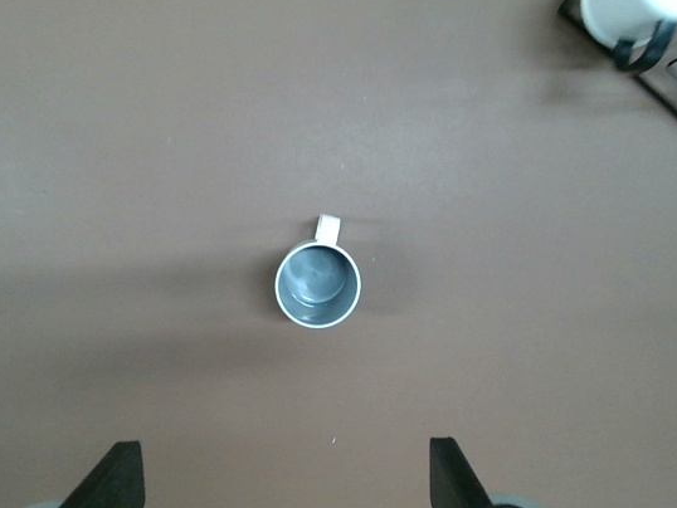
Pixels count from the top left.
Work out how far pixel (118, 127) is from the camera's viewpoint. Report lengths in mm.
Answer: 523 millimetres
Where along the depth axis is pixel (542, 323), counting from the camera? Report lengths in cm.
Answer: 57.7 centimetres
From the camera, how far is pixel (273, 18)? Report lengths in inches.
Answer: 20.5 inches
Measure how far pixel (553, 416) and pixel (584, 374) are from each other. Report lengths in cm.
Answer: 6.4 centimetres
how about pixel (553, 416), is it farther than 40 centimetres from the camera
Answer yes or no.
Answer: Yes
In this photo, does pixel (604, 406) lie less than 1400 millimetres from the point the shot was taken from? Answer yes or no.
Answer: Yes
